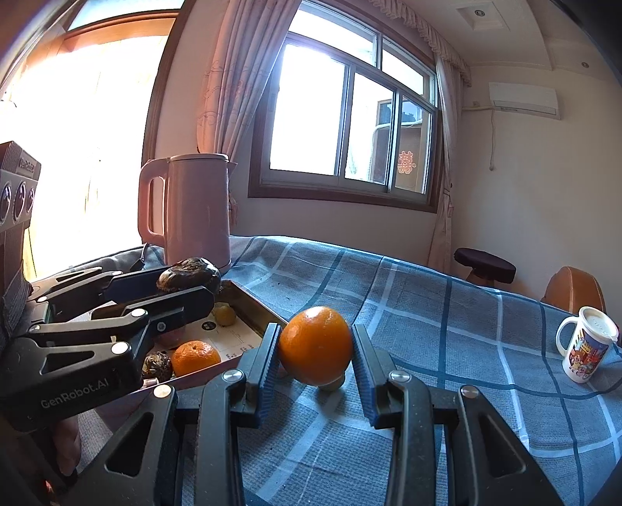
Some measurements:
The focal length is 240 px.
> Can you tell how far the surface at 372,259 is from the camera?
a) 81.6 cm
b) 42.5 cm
b
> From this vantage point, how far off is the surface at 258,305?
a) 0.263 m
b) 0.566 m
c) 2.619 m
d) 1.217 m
a
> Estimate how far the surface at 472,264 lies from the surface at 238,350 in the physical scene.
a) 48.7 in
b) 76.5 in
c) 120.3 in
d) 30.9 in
b
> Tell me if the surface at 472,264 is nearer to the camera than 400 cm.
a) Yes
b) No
a
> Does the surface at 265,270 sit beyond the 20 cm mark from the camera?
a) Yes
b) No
a
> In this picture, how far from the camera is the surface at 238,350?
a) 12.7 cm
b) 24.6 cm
b
